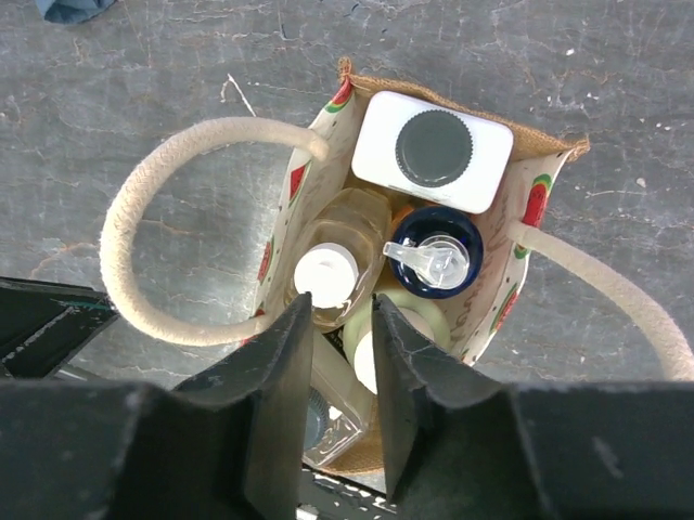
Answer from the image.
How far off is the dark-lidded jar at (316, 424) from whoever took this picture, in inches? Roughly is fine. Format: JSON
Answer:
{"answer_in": 9}
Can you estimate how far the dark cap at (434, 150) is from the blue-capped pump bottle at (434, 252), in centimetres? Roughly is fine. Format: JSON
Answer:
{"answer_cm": 5}
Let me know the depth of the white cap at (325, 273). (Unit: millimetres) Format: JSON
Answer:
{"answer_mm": 205}
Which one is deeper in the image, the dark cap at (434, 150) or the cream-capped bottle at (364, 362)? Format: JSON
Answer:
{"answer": "cream-capped bottle"}
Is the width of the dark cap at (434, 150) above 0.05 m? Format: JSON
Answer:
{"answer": false}
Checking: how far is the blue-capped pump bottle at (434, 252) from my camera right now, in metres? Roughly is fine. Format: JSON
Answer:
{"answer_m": 0.21}
